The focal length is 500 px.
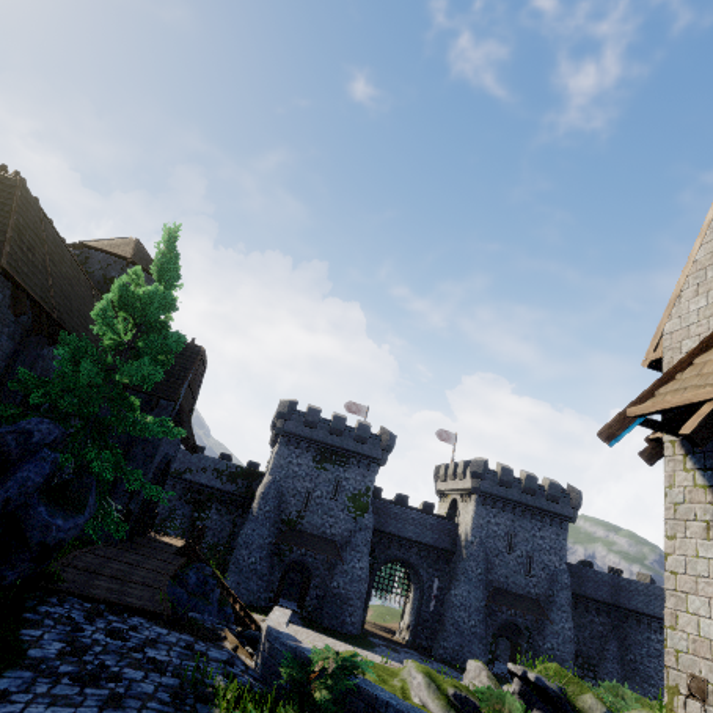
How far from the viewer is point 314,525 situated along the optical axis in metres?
47.2

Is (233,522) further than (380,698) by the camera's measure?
Yes

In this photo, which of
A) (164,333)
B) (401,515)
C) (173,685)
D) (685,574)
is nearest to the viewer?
(685,574)

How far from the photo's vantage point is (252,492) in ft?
161

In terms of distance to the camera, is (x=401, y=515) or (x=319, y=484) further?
(x=401, y=515)

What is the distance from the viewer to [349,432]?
163ft

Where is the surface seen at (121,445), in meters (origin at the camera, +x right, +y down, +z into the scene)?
(-10.11, 3.69, 21.72)

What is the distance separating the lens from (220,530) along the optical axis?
4826cm

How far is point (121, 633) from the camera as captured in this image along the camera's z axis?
31.2 ft

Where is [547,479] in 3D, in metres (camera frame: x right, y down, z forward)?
(18.82, 11.91, 52.54)

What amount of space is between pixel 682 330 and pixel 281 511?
43885 millimetres

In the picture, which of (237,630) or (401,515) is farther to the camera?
(401,515)

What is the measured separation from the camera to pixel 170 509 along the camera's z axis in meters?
47.7

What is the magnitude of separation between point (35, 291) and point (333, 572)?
130ft

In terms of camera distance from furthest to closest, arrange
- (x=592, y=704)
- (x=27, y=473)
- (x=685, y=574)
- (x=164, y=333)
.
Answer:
1. (x=592, y=704)
2. (x=164, y=333)
3. (x=27, y=473)
4. (x=685, y=574)

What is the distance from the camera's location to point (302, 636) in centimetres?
3584

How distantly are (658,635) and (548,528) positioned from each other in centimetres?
1201

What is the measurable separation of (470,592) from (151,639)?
4344 cm

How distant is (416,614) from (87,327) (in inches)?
1717

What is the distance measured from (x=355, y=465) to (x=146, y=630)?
39416mm

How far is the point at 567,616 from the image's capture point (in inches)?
1952

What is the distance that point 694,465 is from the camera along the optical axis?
6.16 meters

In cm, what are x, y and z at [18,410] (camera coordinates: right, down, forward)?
(-853, 131, 1255)
